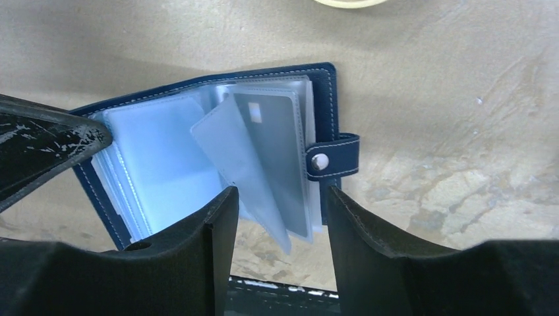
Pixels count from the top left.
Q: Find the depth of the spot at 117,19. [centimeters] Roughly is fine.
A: 16 centimetres
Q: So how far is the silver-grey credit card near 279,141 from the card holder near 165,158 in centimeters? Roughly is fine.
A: 7 centimetres
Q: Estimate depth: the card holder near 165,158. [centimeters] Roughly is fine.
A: 16 centimetres
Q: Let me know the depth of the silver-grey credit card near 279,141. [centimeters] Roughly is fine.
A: 15 centimetres
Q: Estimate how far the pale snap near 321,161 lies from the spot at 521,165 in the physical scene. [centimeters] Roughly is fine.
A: 14 centimetres
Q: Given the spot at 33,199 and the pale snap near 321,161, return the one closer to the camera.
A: The pale snap near 321,161
